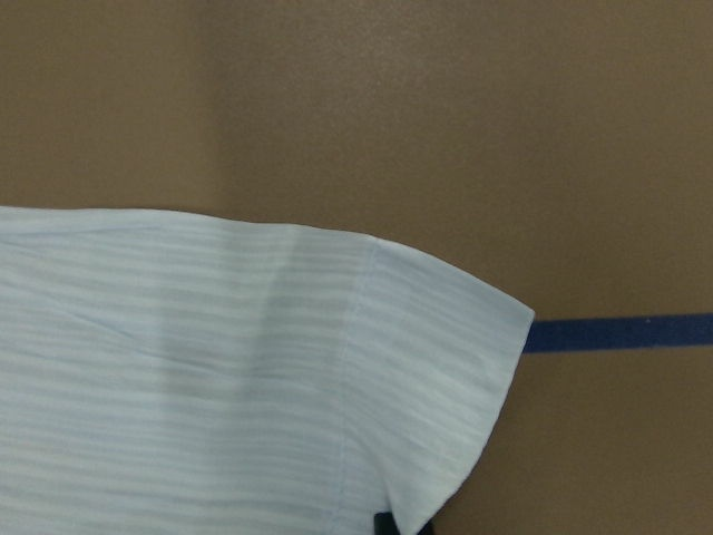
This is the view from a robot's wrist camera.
Not the pixel distance, the real one: how far is the point at (664,332) from the point at (650,200)?
A) 8.4 cm B) 4.2 cm
Answer:
B) 4.2 cm
I want to know how far the point at (301,33) is from the camera.
A) 16.5 cm B) 27.3 cm C) 10.0 cm
Answer:
A) 16.5 cm
In three-dimensional space, how far apart are the point at (608,502) and the point at (423,268)?
A) 9.4 cm B) 18.5 cm
Answer:
A) 9.4 cm
How far into the scene is the point at (608,502), counting from the camera?
A) 11.3 cm B) 5.4 cm C) 7.8 cm D) 16.2 cm
Answer:
D) 16.2 cm
Please give distance of the point at (67,360) from the point at (220,401).
A) 5.0 cm B) 7.3 cm
Answer:
A) 5.0 cm
Is the point at (423,268) nearer than 11 cm to the camera or not?
A) No B) Yes
Answer:
A) No
